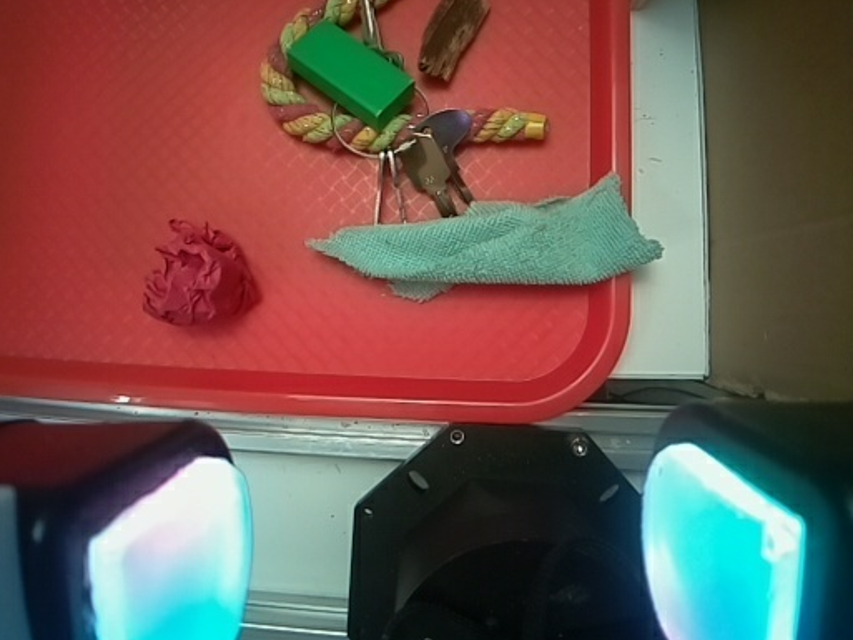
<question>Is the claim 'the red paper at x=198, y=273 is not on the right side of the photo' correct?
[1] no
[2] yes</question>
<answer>2</answer>
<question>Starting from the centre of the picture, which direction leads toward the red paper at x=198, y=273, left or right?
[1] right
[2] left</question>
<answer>2</answer>
